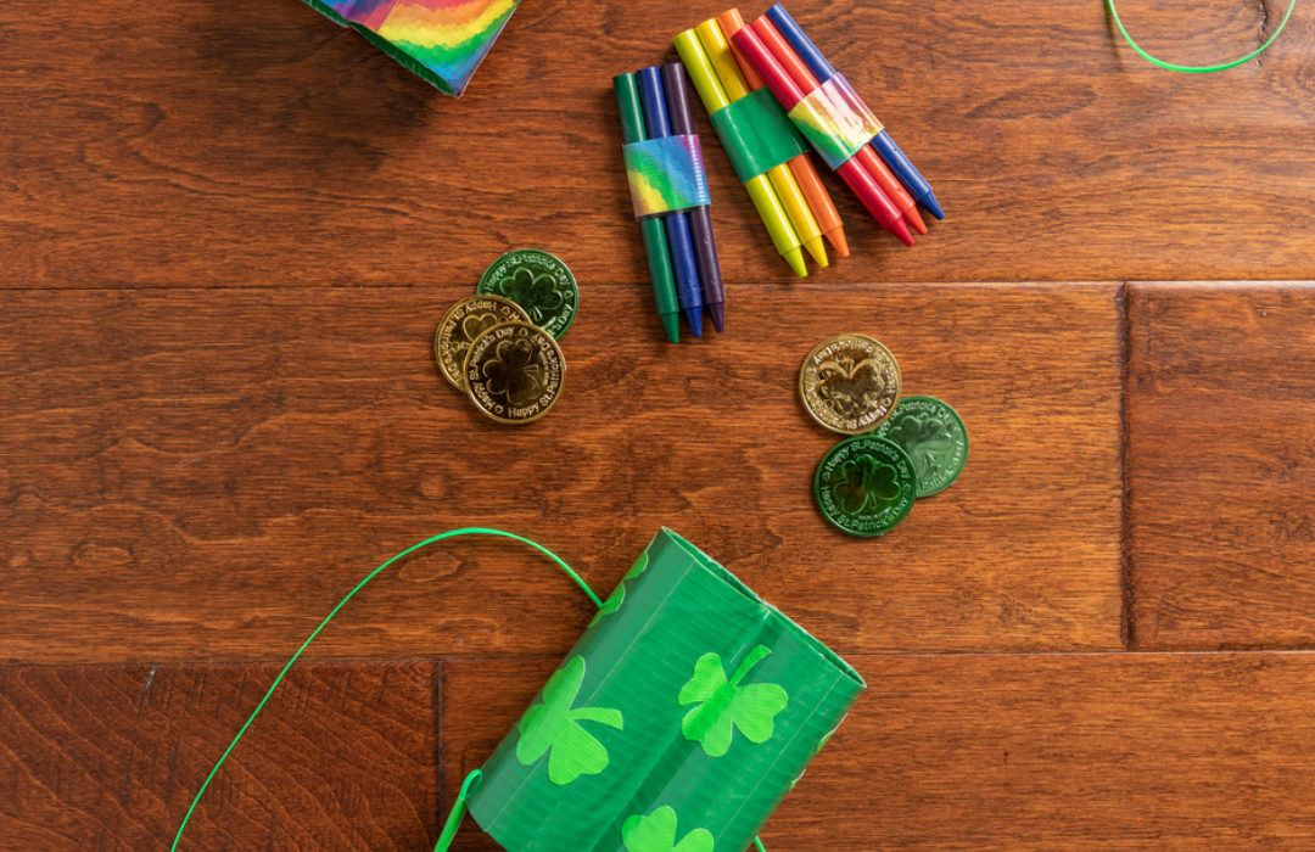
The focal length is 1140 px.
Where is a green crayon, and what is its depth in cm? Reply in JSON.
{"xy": [648, 224], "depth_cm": 37.8}
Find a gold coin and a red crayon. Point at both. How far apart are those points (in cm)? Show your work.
Gold coin: at (850, 382), depth ≈ 38.6 cm
Red crayon: at (850, 166), depth ≈ 38.0 cm
Offset across the image ≈ 7.2 cm
Depth offset = 38.6 - 38.0 = 0.6 cm
Total distance = √(offset across the image² + depth offset²) = √(7.2² + 0.6²) = 7.2 cm
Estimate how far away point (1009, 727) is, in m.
0.39
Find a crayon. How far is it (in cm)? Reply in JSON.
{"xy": [676, 218], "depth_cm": 37.8}
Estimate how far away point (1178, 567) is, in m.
0.40
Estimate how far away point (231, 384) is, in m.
0.38
